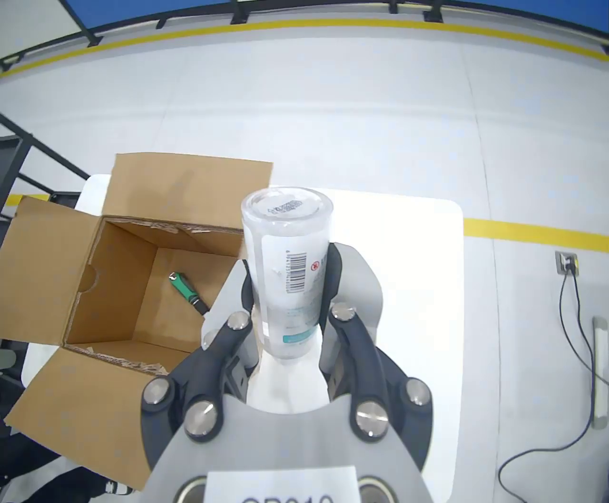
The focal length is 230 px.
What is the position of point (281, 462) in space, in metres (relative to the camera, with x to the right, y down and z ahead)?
(-0.003, 0.048, 0.053)

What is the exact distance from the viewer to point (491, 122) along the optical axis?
123.2 centimetres

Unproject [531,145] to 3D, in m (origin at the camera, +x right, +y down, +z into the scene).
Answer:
(1.361, -0.636, 1.169)

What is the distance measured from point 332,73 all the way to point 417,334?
5.569 feet

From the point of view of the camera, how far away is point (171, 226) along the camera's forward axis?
0.390 m

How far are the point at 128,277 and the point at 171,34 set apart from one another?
240.8 centimetres

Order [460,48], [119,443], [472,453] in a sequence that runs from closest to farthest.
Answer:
[119,443] < [472,453] < [460,48]

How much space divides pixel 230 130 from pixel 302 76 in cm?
61.9

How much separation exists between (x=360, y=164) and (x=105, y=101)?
194.2 centimetres

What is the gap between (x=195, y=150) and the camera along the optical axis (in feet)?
4.574

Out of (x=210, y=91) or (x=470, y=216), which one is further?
(x=210, y=91)

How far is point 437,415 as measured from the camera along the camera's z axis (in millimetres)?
397

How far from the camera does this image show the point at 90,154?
4.902 ft

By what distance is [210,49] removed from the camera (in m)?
1.652

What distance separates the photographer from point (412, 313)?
447 millimetres

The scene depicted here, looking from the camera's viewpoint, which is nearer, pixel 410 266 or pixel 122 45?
pixel 410 266

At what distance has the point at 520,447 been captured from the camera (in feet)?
2.679

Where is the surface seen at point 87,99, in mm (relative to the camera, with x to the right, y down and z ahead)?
(-1597, -1230, 1662)

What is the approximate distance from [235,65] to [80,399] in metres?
2.006

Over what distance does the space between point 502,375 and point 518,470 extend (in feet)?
1.196

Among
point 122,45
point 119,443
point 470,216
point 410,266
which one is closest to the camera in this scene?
point 119,443

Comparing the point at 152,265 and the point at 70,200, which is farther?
the point at 70,200

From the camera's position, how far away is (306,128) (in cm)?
134.6
